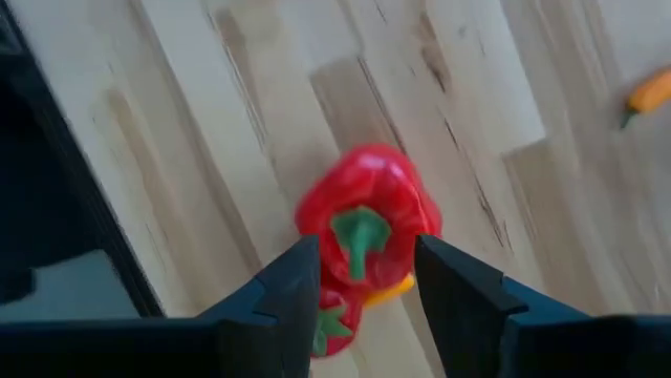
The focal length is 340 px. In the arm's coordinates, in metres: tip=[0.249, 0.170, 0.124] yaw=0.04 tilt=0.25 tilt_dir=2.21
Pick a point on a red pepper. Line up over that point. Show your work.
Red pepper: at (367, 208)
Spot straight below the gripper: (380, 209)
Gap right in the picture ≈ -0.006 m
Gap up in the picture ≈ 0.000 m
Picture right, in the arm's axes = (cos(yaw), sin(yaw)) = (cos(0.04), sin(0.04)) = (0.999, 0.040)
Picture up, in the arm's axes = (-sin(yaw), cos(yaw)) = (-0.040, 0.999)
Move = gap right × picture right + gap up × picture up = -0.006 × (0.999, 0.040) + 0.000 × (-0.040, 0.999) = (-0.006, 0.000) m
Goal = tip + move = (0.249, 0.170) + (-0.006, 0.000) = (0.243, 0.170) m
Length of the move = √((-0.006)² + 0.000²) = 0.006 m
Lined up before moving (within 0.02 m)? 0.006 < 0.02, so yes
